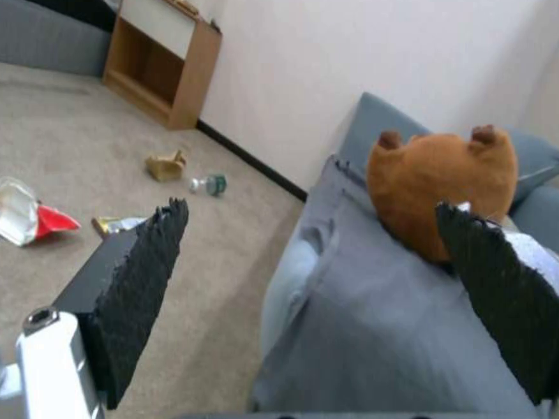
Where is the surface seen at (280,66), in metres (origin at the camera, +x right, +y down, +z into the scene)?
(0.008, -0.616, 1.778)

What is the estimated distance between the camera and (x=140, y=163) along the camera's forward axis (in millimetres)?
1142

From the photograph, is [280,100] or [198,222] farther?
[280,100]

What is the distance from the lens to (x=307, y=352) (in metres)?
0.308

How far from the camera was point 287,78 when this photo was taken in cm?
178.1

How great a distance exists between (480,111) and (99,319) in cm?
193.5

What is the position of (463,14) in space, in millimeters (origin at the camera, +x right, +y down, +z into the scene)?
(946, -750, 1557)

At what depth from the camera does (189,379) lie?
566 mm

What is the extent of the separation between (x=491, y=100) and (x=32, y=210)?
191.1 cm

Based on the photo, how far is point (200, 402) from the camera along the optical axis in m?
0.545

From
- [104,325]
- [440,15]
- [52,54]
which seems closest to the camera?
[104,325]

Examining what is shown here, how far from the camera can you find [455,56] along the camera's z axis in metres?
1.590

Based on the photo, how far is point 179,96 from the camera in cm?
159.9

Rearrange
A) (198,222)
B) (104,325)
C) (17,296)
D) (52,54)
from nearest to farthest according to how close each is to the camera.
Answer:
(104,325), (17,296), (198,222), (52,54)

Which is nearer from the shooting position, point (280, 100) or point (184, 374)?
point (184, 374)

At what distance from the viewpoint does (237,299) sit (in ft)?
2.697

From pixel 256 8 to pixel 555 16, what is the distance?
1.511 m

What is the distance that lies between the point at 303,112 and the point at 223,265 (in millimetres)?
1079

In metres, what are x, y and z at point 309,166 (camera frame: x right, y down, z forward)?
(0.177, -0.192, 1.831)

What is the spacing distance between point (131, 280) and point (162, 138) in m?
1.496

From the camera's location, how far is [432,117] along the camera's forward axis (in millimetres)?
1659

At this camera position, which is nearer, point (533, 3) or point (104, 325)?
point (104, 325)

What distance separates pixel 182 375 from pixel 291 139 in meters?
1.391
